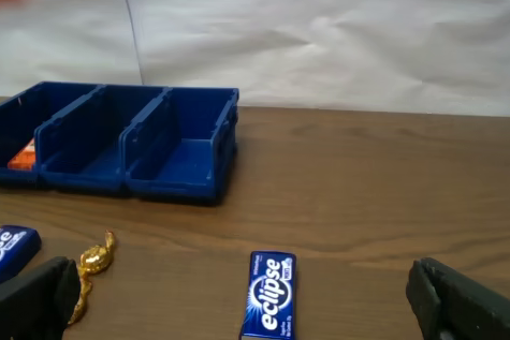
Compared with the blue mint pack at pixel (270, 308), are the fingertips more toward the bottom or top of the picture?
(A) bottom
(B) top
(B)
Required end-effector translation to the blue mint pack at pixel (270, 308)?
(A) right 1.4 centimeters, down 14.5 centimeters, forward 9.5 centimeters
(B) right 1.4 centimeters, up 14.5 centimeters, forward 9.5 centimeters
(A)
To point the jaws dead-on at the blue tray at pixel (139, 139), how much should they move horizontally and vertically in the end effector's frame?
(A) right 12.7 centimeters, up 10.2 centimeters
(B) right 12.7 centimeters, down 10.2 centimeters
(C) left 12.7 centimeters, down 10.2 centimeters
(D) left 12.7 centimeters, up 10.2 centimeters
(C)
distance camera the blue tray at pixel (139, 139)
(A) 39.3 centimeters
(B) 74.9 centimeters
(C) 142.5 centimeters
(A)
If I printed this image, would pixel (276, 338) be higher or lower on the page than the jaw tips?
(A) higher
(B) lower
(B)
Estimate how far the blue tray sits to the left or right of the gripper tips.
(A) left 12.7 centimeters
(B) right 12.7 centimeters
(A)
